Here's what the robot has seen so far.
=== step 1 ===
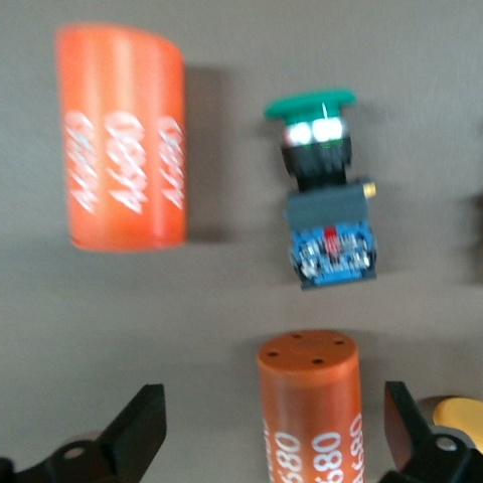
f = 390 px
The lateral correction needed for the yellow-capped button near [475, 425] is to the right.
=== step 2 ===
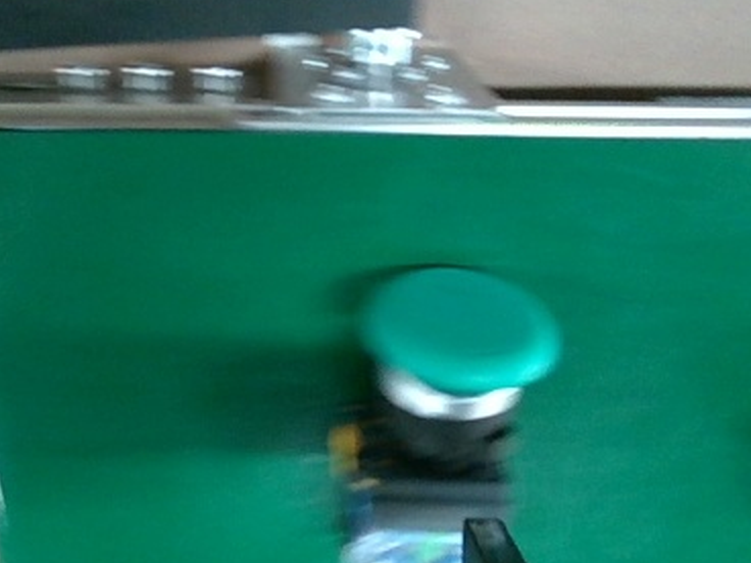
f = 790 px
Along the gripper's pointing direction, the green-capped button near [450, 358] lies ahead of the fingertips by 7 mm.
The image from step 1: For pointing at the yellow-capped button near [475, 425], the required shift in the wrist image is down.
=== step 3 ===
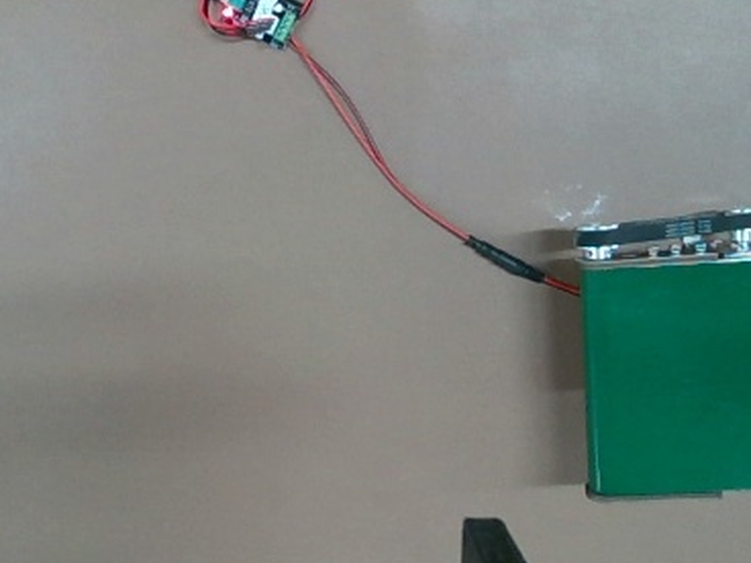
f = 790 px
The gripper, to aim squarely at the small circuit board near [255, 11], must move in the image up.
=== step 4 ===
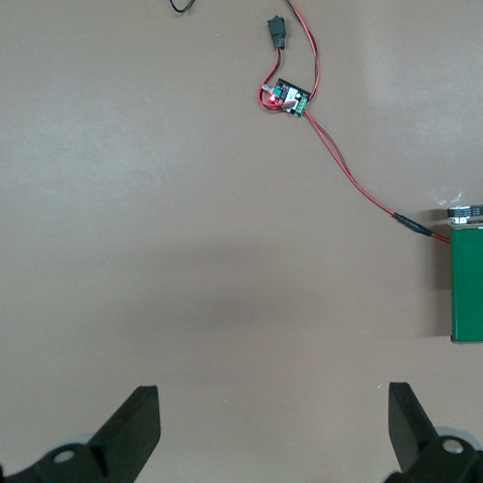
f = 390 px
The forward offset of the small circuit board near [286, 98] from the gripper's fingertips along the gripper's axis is 381 mm.
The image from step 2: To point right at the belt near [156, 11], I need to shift 17 mm to the left and 111 mm up.
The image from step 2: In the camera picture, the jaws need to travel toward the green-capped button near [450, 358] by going up.
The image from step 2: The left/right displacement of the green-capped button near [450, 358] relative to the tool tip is 46 mm to the right.
